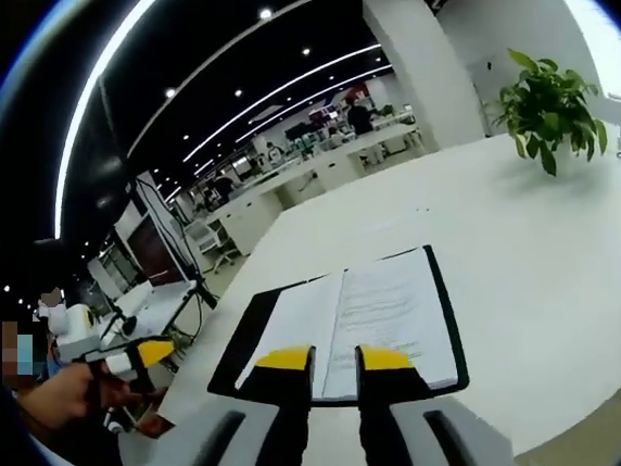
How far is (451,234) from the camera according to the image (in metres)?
0.437

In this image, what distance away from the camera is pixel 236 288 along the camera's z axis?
754mm

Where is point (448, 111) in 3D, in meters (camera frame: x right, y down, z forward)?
(1.600, -1.500, 2.091)

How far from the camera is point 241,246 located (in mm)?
3045

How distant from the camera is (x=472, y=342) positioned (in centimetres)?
22.2

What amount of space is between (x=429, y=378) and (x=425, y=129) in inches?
119.35

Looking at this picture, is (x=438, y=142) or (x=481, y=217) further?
(x=438, y=142)

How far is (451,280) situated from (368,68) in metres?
6.994

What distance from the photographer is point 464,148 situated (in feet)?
2.860

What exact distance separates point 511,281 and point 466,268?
0.093m

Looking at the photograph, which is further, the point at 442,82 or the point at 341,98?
the point at 341,98

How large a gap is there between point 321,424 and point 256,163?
20.859 ft

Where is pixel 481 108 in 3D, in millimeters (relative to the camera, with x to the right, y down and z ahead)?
(2441, -1925, 2299)

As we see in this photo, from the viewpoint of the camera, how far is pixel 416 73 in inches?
77.34

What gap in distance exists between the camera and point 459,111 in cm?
205.4

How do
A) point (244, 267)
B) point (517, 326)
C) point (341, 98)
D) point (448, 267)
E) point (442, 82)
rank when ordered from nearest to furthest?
point (517, 326) → point (448, 267) → point (244, 267) → point (442, 82) → point (341, 98)

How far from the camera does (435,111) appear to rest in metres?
2.133

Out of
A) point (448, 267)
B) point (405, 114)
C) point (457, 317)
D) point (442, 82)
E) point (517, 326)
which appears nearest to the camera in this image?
point (517, 326)

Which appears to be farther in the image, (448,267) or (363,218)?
(363,218)

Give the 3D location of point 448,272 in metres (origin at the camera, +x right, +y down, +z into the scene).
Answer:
(0.247, 0.068, 0.353)

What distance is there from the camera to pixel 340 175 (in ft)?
7.997

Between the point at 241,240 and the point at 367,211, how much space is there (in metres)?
2.521

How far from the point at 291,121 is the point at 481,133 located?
5133 millimetres
